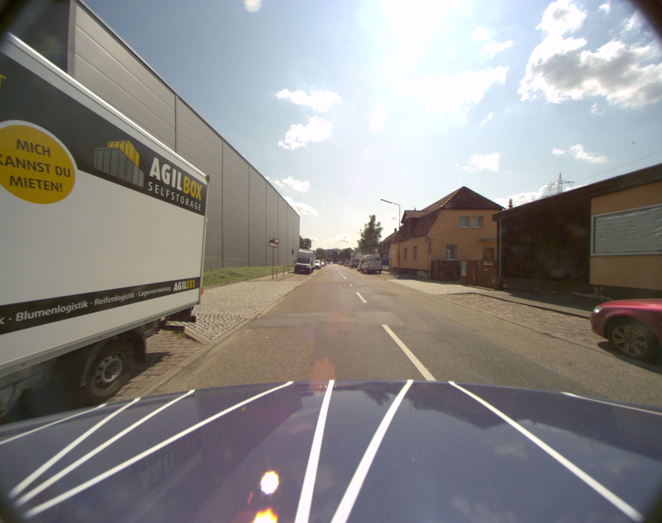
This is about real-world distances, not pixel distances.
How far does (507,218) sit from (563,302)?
524 centimetres

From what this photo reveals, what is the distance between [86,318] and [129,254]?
820 millimetres

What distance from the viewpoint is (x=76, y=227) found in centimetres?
213

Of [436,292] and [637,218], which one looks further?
[436,292]

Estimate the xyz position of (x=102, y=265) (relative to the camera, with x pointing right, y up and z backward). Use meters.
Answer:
(-2.37, -0.01, -2.39)

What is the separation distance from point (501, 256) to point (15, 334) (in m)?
15.2

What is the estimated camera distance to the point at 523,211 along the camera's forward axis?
10.5 m

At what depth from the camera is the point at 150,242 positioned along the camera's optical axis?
304 cm

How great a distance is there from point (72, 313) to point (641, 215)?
483 inches

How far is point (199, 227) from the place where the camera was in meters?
4.18

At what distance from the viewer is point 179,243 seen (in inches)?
144

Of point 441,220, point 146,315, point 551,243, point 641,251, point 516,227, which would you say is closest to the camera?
point 146,315

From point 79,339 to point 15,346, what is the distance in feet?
1.66

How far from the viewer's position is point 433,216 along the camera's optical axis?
69.0 feet

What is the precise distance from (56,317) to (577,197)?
1301 centimetres

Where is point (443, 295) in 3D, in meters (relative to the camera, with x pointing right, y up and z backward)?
(5.11, -1.45, -10.68)

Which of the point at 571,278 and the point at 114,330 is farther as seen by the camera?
the point at 571,278

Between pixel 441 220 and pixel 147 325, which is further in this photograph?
pixel 441 220

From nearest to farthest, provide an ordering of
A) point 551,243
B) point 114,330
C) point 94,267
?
point 94,267 → point 114,330 → point 551,243

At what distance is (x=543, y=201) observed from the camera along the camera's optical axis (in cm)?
954

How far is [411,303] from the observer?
8627mm

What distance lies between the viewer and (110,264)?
2501mm

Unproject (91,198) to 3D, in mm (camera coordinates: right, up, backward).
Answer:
(-2326, 629, -2242)
